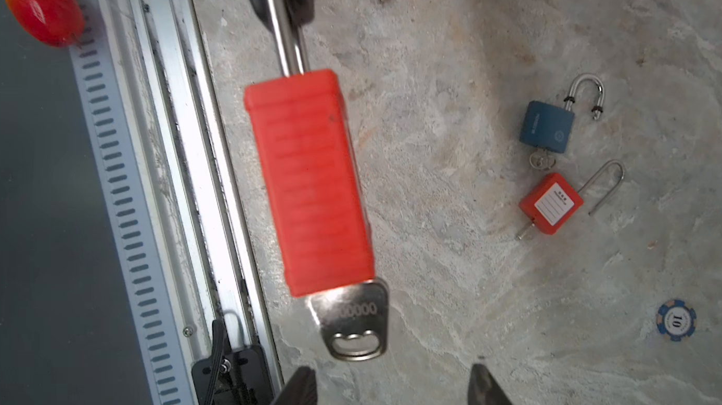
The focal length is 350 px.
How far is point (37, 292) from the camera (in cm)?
35.9
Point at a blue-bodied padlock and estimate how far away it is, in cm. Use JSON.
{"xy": [548, 123], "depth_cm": 34.6}
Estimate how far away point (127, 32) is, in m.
0.36
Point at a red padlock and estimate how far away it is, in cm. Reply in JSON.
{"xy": [551, 203], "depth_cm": 34.4}
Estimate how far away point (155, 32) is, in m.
0.36
